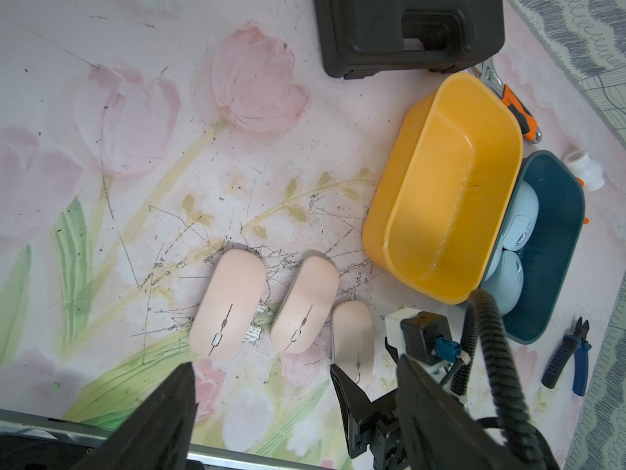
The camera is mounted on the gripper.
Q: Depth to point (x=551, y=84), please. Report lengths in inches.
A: 19.0 inches
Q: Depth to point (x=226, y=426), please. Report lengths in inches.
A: 11.8 inches
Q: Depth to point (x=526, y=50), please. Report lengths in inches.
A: 17.7 inches
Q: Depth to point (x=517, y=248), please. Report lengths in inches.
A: 17.6 inches
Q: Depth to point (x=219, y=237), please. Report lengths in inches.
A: 11.1 inches
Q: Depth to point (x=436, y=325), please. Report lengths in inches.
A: 9.0 inches
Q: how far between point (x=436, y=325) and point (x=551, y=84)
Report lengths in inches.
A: 20.2 inches
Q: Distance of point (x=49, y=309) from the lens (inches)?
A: 8.9 inches
